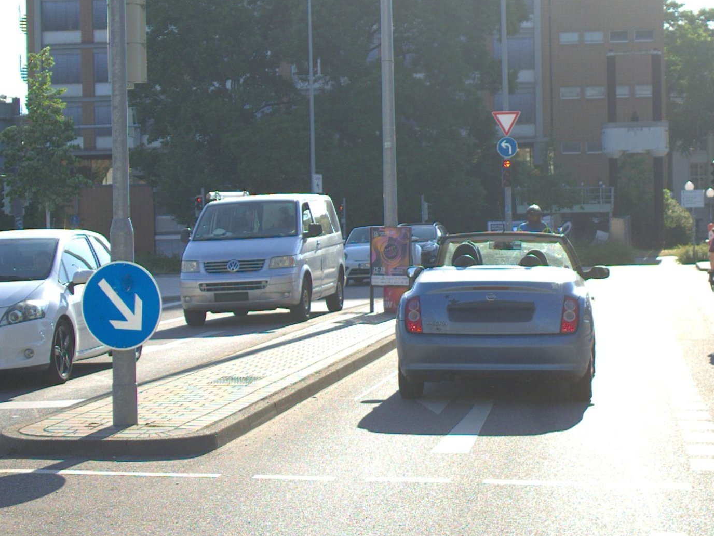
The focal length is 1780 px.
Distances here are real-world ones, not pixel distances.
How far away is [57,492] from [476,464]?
2698 millimetres

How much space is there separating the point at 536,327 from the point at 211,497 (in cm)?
486

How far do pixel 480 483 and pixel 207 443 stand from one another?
6.56 feet

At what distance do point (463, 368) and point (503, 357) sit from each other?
343 mm

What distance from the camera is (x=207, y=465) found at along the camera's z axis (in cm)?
1132

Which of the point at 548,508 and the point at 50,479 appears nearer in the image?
the point at 548,508

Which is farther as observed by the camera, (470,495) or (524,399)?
(524,399)

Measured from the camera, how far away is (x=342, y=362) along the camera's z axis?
17.5 m

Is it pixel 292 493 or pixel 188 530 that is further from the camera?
pixel 292 493

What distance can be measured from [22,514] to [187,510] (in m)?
0.87

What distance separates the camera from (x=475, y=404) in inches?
579

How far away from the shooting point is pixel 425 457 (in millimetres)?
11555

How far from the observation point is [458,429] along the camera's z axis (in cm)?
1318

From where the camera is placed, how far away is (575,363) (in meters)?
14.2

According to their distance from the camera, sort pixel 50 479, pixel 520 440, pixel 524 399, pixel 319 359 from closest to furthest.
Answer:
pixel 50 479, pixel 520 440, pixel 524 399, pixel 319 359

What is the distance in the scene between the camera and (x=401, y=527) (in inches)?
351

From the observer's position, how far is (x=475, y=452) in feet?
38.8

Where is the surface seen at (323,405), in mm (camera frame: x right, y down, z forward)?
(-277, 1122, 14644)

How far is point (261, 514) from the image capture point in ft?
30.8

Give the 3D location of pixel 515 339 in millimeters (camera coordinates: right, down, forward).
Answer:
(1261, 564, 14182)

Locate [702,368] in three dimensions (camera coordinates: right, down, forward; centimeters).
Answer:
(359, 103, 1849)

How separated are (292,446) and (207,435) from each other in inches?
24.6

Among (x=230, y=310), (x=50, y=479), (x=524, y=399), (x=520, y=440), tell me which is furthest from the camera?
(x=230, y=310)
